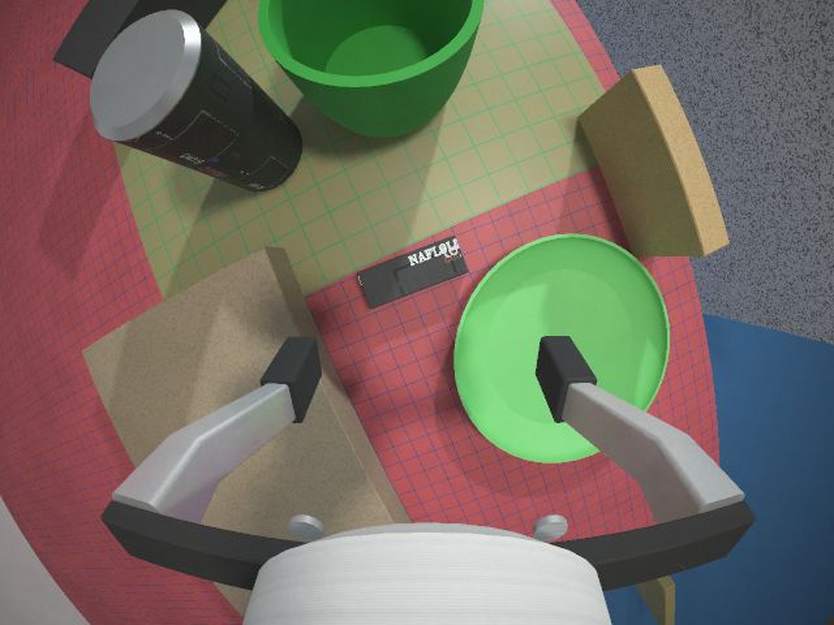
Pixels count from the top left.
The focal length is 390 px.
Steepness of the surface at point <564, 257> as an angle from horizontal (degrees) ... 24
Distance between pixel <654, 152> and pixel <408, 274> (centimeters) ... 15
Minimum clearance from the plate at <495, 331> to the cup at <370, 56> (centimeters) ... 9
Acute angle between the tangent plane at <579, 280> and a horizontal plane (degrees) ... 0
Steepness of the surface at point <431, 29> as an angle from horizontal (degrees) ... 81
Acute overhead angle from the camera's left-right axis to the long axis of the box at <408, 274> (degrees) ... 21
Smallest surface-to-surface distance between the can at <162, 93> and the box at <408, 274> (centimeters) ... 7
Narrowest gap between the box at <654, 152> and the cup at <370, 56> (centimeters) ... 8
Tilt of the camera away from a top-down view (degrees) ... 7
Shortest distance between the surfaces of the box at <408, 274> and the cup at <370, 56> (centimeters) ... 7
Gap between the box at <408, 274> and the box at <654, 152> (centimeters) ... 11
